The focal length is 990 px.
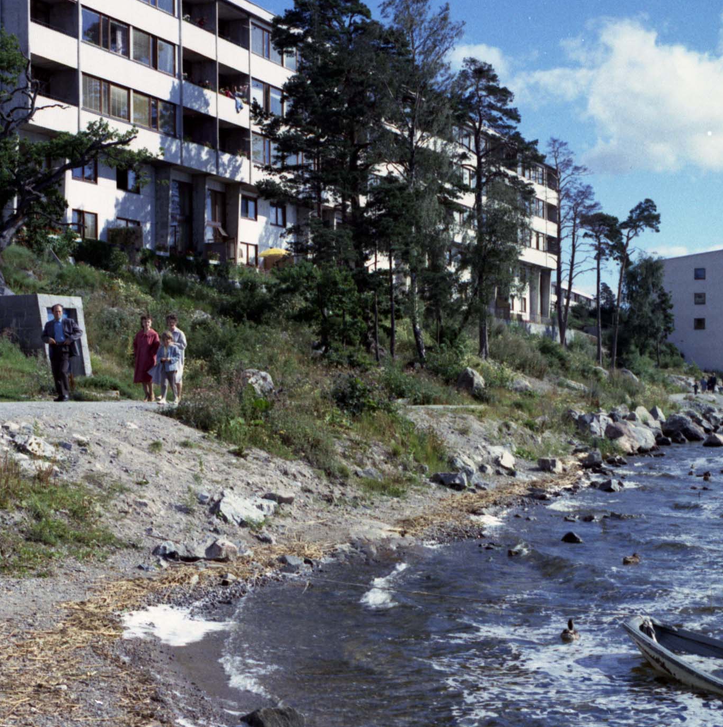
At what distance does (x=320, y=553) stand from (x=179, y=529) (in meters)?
2.06

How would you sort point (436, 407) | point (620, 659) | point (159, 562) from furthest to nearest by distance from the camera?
point (436, 407) → point (159, 562) → point (620, 659)

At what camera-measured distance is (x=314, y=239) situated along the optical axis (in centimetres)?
3483

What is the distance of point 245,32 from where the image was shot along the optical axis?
53053mm

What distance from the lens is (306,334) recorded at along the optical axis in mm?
30452

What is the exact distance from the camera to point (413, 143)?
38.8 metres

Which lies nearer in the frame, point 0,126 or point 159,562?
point 159,562

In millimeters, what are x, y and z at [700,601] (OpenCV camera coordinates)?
(4318, 3039, 12450)

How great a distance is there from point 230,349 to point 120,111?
75.3 feet

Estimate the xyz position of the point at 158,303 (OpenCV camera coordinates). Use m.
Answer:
(-7.10, -2.06, 34.85)

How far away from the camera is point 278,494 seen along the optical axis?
16.2 m

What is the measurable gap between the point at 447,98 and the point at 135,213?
15138mm

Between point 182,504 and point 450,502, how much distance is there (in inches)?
301

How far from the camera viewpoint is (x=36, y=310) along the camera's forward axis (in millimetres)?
25619

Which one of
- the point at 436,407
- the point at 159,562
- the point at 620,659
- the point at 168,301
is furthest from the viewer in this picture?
the point at 168,301

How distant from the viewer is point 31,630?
8.64 metres

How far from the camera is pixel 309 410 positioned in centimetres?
2125

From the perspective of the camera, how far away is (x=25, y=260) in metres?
35.2

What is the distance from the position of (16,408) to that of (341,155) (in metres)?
24.5

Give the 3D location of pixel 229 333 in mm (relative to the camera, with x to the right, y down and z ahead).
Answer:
(-3447, -752, 26046)

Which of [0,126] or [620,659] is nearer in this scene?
[620,659]

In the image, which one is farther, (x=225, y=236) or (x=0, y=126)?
(x=225, y=236)

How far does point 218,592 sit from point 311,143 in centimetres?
3099
